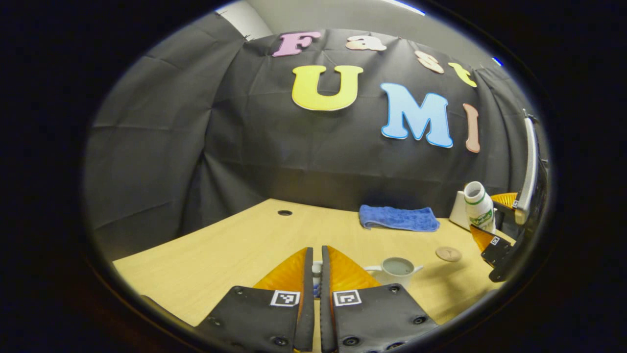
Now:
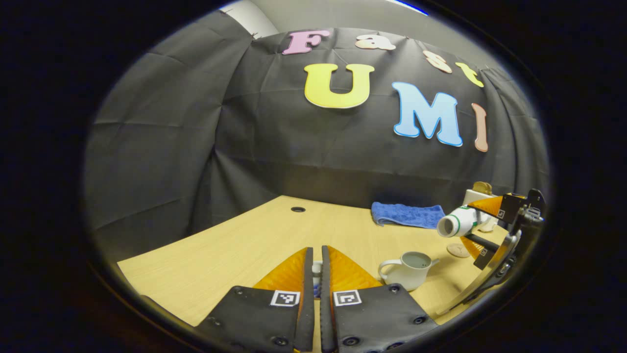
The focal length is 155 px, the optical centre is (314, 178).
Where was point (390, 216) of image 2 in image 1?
[377, 219]
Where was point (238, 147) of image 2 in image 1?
[226, 150]
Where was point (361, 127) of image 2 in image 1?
[348, 129]
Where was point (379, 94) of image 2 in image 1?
[367, 96]
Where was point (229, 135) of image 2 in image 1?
[218, 138]
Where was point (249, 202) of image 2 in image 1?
[237, 205]
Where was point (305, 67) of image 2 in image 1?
[294, 69]
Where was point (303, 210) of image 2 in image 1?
[290, 213]
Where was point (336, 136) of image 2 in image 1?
[323, 138]
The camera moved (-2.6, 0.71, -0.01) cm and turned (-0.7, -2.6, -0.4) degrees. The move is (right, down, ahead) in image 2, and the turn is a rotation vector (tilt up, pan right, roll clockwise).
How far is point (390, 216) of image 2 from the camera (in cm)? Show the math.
In image 1: (377, 219)
Lens distortion: too large to triangulate
Estimated depth ≈ 51.2 cm
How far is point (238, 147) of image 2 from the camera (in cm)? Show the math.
In image 1: (226, 150)
Lens distortion: too large to triangulate
Estimated depth ≈ 72.3 cm
